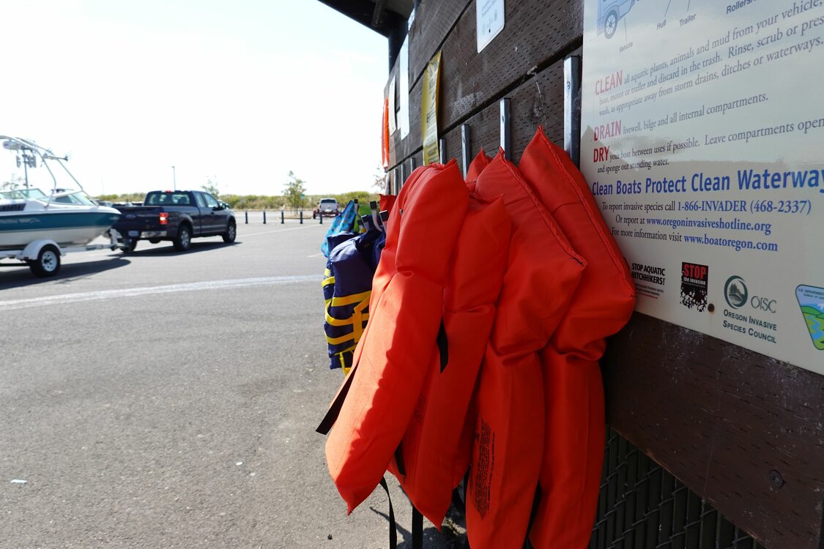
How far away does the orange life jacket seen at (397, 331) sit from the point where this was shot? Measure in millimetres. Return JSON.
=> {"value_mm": 1205}
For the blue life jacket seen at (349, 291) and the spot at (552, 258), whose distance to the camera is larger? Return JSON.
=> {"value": "blue life jacket seen at (349, 291)"}
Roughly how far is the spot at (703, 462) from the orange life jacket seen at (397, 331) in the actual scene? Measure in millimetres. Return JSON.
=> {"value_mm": 547}
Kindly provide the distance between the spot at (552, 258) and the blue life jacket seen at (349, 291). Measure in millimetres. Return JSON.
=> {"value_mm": 864}
